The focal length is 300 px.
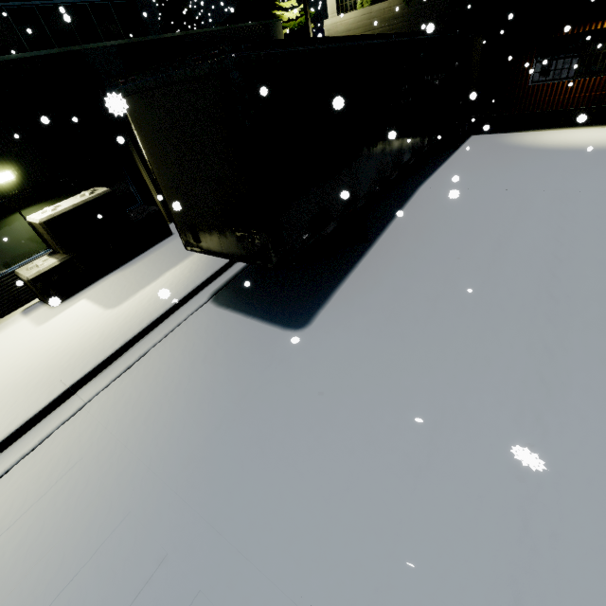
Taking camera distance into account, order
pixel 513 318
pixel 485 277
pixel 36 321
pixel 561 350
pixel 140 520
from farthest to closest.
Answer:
pixel 36 321 → pixel 485 277 → pixel 513 318 → pixel 561 350 → pixel 140 520

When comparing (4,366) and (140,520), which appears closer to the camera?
(140,520)

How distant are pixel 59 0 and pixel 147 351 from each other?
57.2ft

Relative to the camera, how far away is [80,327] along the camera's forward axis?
6945 mm

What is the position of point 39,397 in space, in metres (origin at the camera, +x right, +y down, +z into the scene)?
(-4.71, 1.68, 5.41)

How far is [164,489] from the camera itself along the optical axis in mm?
4027

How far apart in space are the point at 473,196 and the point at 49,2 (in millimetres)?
19009

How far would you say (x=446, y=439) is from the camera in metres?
3.81

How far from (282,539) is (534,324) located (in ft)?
15.8

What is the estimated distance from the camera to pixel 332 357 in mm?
5156

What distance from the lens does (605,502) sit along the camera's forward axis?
3.06 meters

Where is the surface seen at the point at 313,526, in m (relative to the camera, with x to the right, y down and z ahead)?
(0.12, 2.50, 3.38)

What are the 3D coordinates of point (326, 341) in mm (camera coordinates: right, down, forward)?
(418, 692, 5465)

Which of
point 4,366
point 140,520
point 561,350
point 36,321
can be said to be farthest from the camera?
point 36,321

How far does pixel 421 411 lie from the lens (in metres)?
4.15

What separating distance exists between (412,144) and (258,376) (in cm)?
761

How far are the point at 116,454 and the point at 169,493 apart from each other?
1217 mm

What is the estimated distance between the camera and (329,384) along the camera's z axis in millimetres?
4766

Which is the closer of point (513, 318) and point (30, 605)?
point (30, 605)

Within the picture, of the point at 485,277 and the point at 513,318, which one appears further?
the point at 485,277

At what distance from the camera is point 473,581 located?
2.82 m

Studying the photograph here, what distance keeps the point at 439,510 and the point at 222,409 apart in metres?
3.21

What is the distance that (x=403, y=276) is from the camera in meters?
6.45
